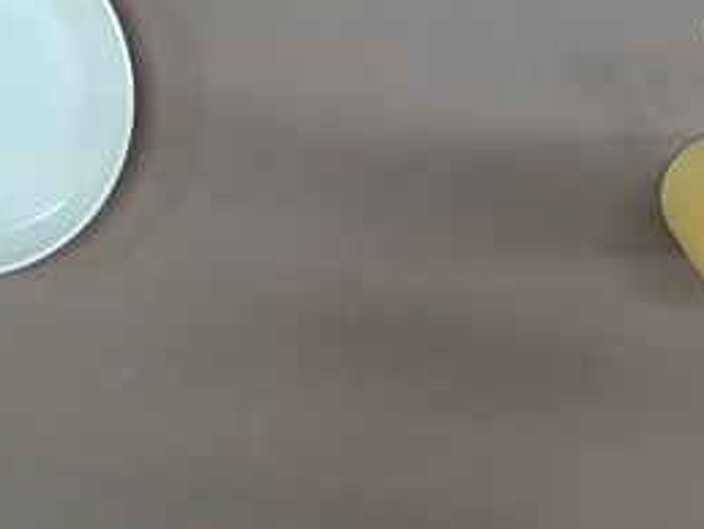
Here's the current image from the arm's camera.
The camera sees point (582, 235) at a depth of 54.8 cm.
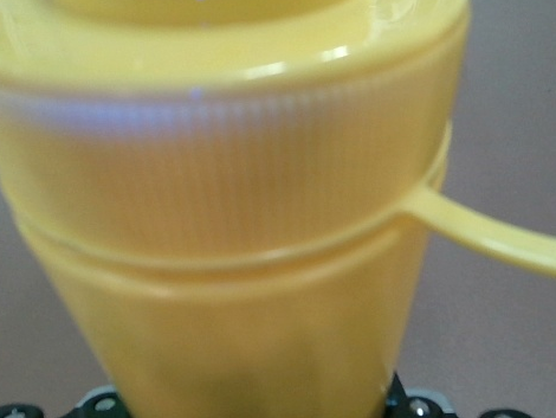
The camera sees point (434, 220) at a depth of 8.2 cm.
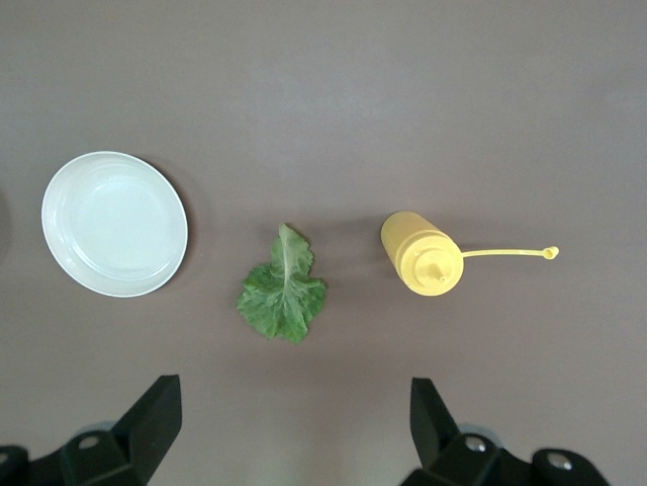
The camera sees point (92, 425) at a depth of 61.9 cm.
